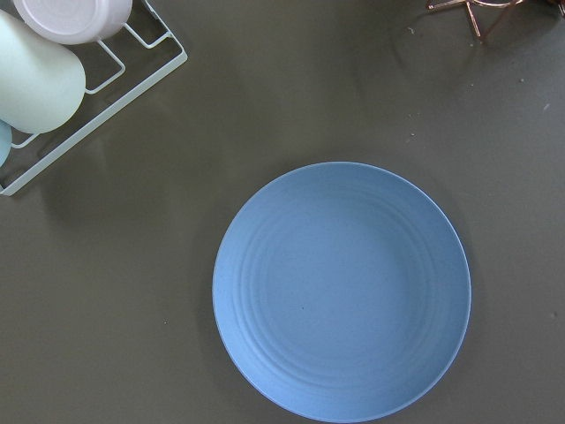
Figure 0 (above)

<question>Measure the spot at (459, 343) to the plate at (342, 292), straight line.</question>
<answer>109 millimeters</answer>
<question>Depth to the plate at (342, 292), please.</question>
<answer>383 millimeters</answer>
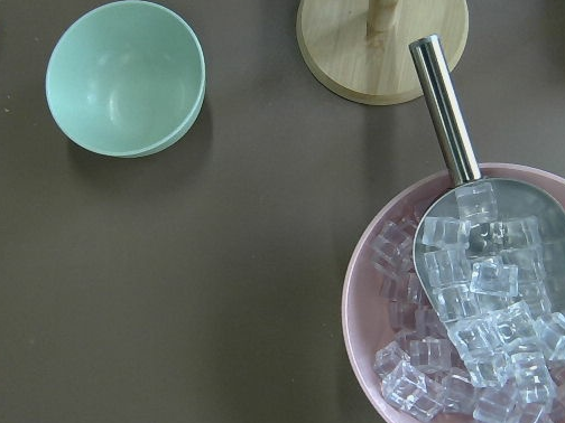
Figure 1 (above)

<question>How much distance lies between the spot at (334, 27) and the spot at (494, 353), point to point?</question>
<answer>301 millimeters</answer>
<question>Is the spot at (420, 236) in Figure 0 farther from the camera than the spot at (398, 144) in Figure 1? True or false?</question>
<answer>false</answer>
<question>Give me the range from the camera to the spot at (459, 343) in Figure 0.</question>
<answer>357 millimeters</answer>
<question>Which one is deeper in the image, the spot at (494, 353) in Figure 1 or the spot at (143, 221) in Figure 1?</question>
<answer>the spot at (143, 221) in Figure 1</answer>
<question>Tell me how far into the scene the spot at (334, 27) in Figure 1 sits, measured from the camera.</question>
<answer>464 millimeters</answer>
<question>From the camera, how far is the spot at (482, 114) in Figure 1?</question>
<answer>452 millimeters</answer>
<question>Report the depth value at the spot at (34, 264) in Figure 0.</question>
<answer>398 millimeters</answer>
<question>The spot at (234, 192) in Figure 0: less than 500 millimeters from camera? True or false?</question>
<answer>true</answer>
